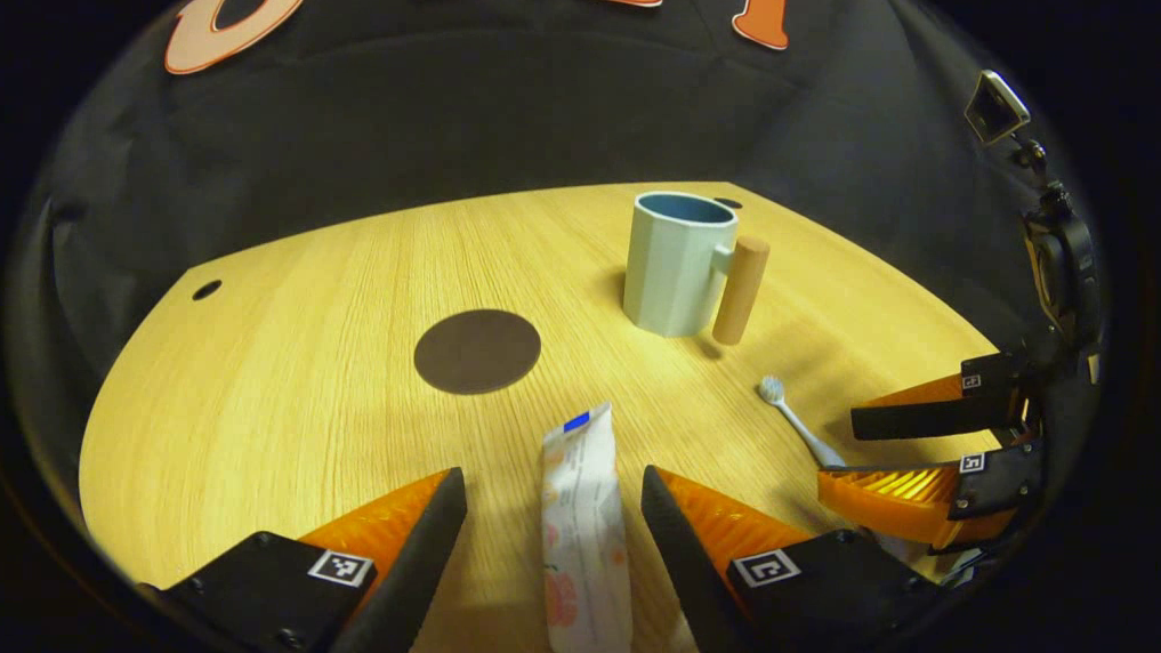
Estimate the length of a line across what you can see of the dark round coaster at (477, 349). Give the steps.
Physical span ≈ 9.5 cm
Edges: (414, 351), (540, 351)
Span in pixels = 540 - 414 = 126 px
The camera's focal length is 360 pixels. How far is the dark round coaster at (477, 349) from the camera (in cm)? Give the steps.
Depth = focal length · physical span / span in pixels = 360 · 9.5 / 126 = 27.1 cm
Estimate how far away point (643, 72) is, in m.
0.418
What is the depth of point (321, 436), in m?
0.197
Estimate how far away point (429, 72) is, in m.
0.344
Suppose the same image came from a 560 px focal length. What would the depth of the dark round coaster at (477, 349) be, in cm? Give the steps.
Depth = focal length · physical span / span in pixels = 560 · 9.5 / 126 = 42.2 cm
